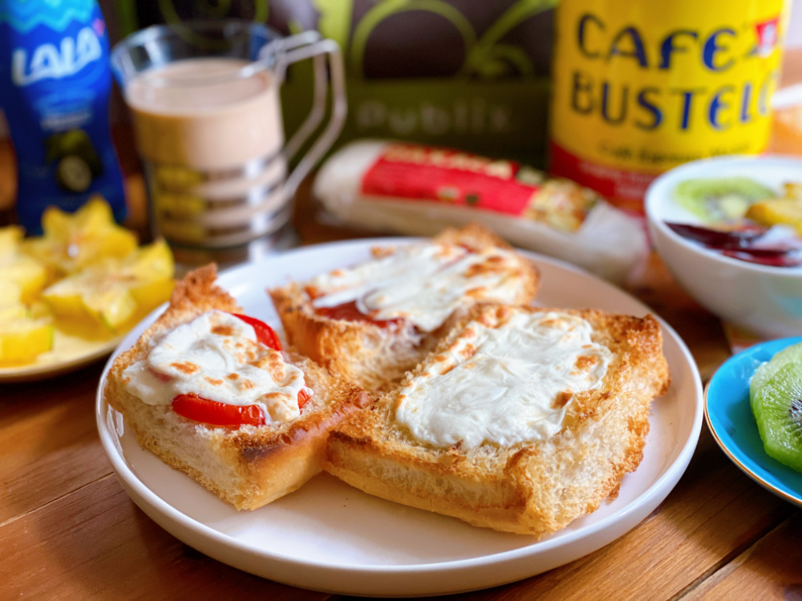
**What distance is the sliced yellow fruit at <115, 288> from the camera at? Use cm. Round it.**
Roughly 45 centimetres.

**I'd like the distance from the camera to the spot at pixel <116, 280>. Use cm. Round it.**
Roughly 46 centimetres.

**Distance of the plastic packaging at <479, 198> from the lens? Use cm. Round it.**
Roughly 51 centimetres.

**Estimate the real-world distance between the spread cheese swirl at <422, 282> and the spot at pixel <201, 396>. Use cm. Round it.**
Roughly 11 centimetres.

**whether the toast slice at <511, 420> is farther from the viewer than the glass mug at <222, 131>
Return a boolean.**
False

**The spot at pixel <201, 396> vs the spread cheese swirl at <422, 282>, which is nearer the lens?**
The spot at pixel <201, 396>.

